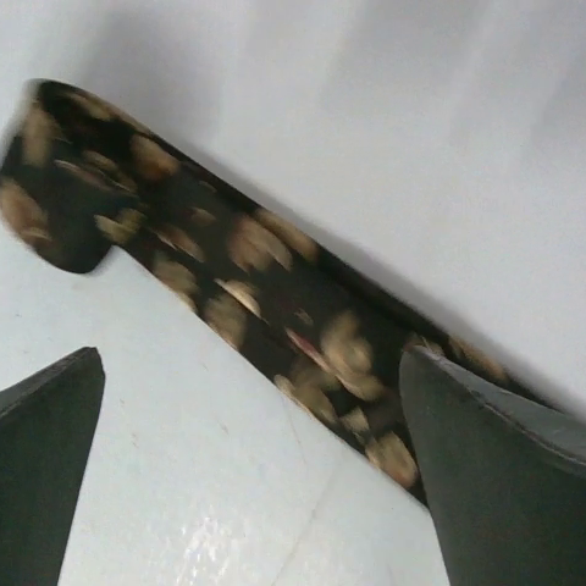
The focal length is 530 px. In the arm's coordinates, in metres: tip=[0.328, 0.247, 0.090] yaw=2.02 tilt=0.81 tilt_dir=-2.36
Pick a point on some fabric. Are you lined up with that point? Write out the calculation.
Fabric: pixel (100, 189)
Going straight down, the gripper lands at: (305, 317)
Gap right in the picture ≈ -0.070 m
Gap up in the picture ≈ 0.051 m
Picture right, in the arm's axes = (cos(yaw), sin(yaw)) = (cos(2.02), sin(2.02)) = (-0.434, 0.901)
Picture up, in the arm's axes = (-sin(yaw), cos(yaw)) = (-0.901, -0.434)
Move = gap right × picture right + gap up × picture up = -0.070 × (-0.434, 0.901) + 0.051 × (-0.901, -0.434) = (-0.016, -0.085) m
Target = tip + move = (0.328, 0.247) + (-0.016, -0.085) = (0.312, 0.162) m
Length of the move = √((-0.016)² + (-0.085)²) = 0.086 m
Lined up (within 0.02 m)? 0.086 ≥ 0.02, so no
